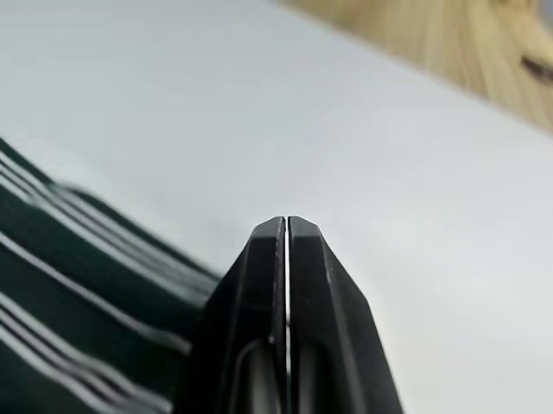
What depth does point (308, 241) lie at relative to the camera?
71 millimetres

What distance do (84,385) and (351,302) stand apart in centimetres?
11.3

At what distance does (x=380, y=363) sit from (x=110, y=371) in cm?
10.8

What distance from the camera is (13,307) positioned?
0.11 meters

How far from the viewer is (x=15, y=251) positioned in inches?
4.61

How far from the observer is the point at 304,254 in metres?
0.07

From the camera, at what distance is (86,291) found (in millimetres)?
116

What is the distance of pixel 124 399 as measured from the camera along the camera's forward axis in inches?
4.07

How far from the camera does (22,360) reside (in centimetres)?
10.2

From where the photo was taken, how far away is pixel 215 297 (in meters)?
0.06

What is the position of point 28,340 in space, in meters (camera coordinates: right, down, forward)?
(-0.102, 0.049, 0.106)

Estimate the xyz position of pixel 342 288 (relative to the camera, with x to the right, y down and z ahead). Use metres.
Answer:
(0.015, 0.016, 0.062)

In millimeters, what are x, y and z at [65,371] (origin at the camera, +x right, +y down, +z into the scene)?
(-85, 61, 104)

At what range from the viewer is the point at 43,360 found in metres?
0.10
